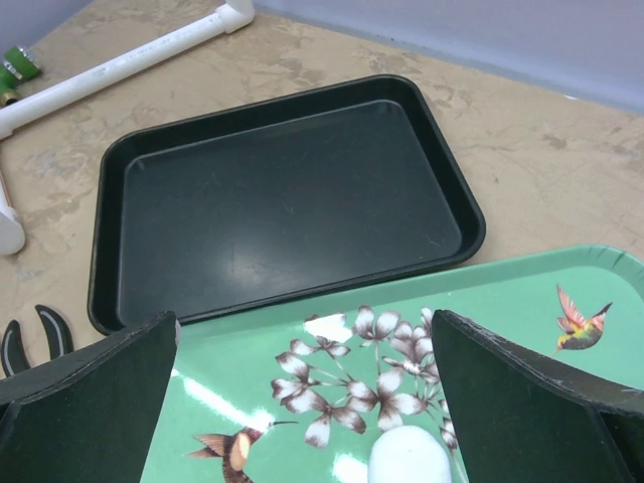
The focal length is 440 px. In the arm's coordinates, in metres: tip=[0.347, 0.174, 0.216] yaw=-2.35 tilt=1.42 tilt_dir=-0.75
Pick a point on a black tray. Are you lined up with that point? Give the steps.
Black tray: pixel (276, 201)
Spot straight below the gripper: (343, 438)
Error right in the picture ≈ -0.055 m
Error up in the picture ≈ 0.216 m
Picture right, in the arm's axes = (cos(yaw), sin(yaw)) = (cos(-2.35), sin(-2.35)) = (-0.703, -0.711)
Picture up, in the arm's axes = (-sin(yaw), cos(yaw)) = (0.711, -0.703)
Move = error right × picture right + error up × picture up = -0.055 × (-0.703, -0.711) + 0.216 × (0.711, -0.703) = (0.192, -0.113) m
Goal = tip + move = (0.347, 0.174) + (0.192, -0.113) = (0.539, 0.061) m
Length of the move = √(0.192² + (-0.113)²) = 0.223 m
Lined up (within 0.02 m)? 0.223 ≥ 0.02, so no
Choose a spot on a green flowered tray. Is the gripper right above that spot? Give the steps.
Green flowered tray: pixel (639, 333)
Spot straight below the gripper: (343, 438)
Error right in the picture ≈ 0.222 m
Error up in the picture ≈ 0.065 m
Picture right, in the arm's axes = (cos(yaw), sin(yaw)) = (cos(-2.35), sin(-2.35)) = (-0.703, -0.711)
Picture up, in the arm's axes = (-sin(yaw), cos(yaw)) = (0.711, -0.703)
Move = error right × picture right + error up × picture up = 0.222 × (-0.703, -0.711) + 0.065 × (0.711, -0.703) = (-0.110, -0.204) m
Goal = tip + move = (0.347, 0.174) + (-0.110, -0.204) = (0.237, -0.030) m
Length of the move = √((-0.110)² + (-0.204)²) = 0.232 m
Lined up (within 0.02 m)? 0.232 ≥ 0.02, so no
